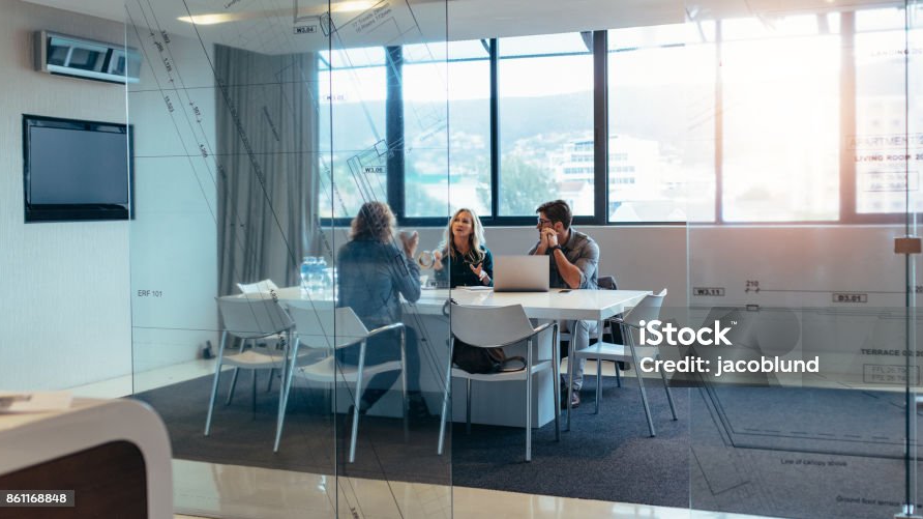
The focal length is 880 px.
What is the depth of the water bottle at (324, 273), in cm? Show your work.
Edges: (323, 256), (326, 290)
Actual span ≈ 13.0 cm
Span in pixels = √((326 − 323)² + (290 − 256)²) = 34 px
Distance = focal length × actual span ÷ span in pixels = 880 × 13.0 ÷ 34 = 336.5 cm
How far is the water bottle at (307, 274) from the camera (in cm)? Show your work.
Edges: (308, 256), (307, 289)
Actual span ≈ 12.8 cm
Span in pixels = √((308 − 307)² + (289 − 256)²) = 33 px
Distance = focal length × actual span ÷ span in pixels = 880 × 12.8 ÷ 33 = 341.3 cm
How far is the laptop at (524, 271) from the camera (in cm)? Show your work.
Edges: (492, 273), (549, 273)
Actual span ≈ 35.1 cm
Span in pixels = 549 − 492 = 57 px
Distance = focal length × actual span ÷ span in pixels = 880 × 35.1 ÷ 57 = 541.9 cm
